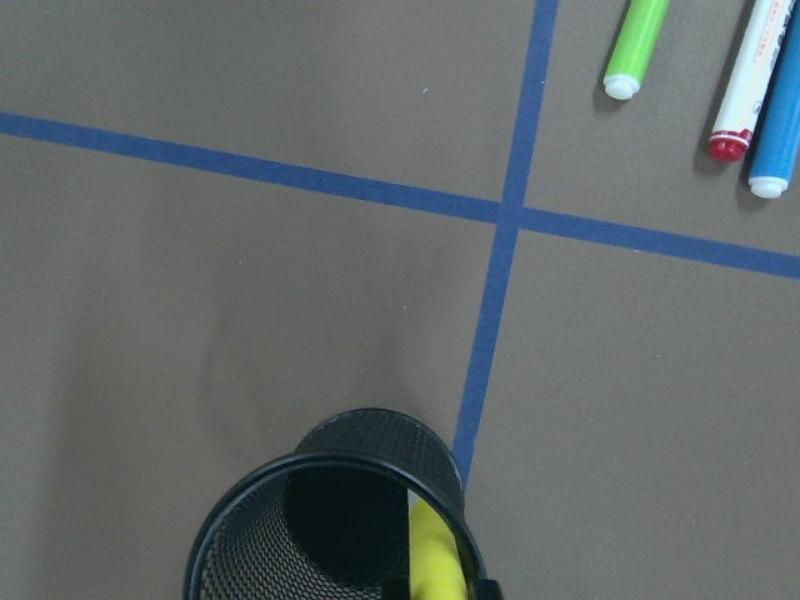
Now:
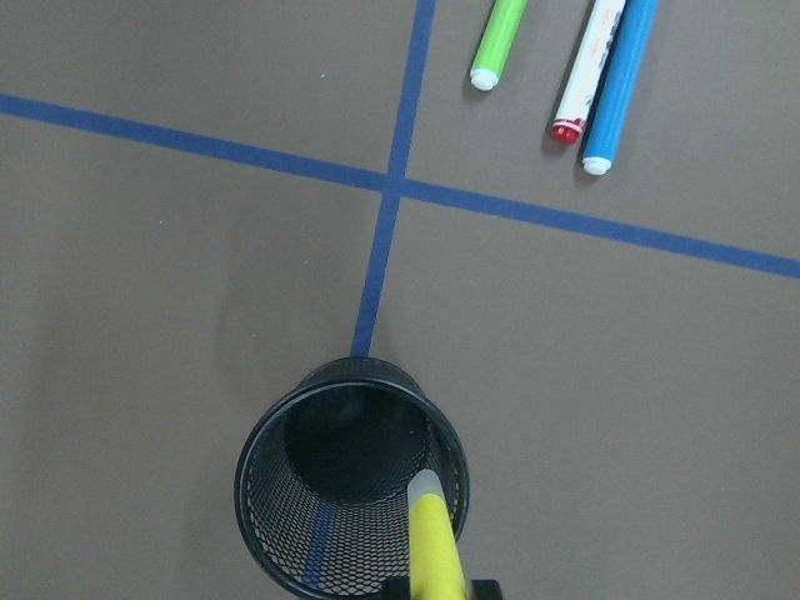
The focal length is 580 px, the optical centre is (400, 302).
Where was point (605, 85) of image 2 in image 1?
[776, 87]
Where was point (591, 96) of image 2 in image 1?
[760, 102]
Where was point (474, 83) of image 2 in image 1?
[609, 91]
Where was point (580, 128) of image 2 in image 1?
[746, 141]
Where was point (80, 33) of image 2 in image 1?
[157, 55]
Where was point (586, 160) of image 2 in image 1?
[754, 181]
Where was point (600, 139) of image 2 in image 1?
[774, 154]
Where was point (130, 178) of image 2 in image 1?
[209, 213]
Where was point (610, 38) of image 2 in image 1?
[783, 30]
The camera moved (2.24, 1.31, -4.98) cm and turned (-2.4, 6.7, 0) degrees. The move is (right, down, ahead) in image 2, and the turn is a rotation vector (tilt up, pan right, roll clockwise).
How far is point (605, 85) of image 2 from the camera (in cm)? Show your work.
Same point in image 1: (776, 87)
Lens distortion: small
Corrected for the turn = (776, 87) rotated by (2.4, -6.7, 0) degrees = (691, 74)
Shift in x = 691 - 605 = 86 px
Pixels from centre = 691 - 400 = 291 px
Depth = (focal length * move right - pixels from centre * move ahead) / shift = (580 * 2.24 - 291 * (-4.98)) / 86 = (1299.2 - (-1449.18)) / 86 = 2748.38 / 86 = 32.0 cm
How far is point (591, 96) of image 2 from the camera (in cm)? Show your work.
Same point in image 1: (760, 102)
Lens distortion: small
Corrected for the turn = (760, 102) rotated by (2.4, -6.7, 0) degrees = (676, 88)
Shift in x = 676 - 591 = 85 px
Pixels from centre = 676 - 400 = 276 px
Depth = (focal length * move right - pixels from centre * move ahead) / shift = (580 * 2.24 - 276 * (-4.98)) / 85 = (1299.2 - (-1374.48)) / 85 = 2673.68 / 85 = 31.5 cm
